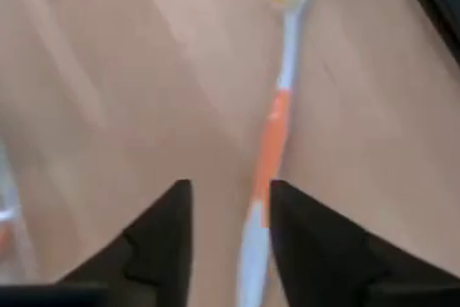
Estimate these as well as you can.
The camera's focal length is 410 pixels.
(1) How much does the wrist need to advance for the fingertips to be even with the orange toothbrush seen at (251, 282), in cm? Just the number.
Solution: 6.0
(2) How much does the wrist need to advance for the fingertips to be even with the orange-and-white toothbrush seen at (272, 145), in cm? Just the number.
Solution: 7.8
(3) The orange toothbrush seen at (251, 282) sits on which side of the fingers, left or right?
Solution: right
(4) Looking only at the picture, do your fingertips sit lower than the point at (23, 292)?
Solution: no
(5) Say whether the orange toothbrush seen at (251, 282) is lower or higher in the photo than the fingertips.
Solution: lower
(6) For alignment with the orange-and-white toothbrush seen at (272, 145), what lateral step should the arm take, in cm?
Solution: right 2.4
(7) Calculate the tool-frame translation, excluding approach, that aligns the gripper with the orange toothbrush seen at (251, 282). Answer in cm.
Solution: right 1.5, down 8.0
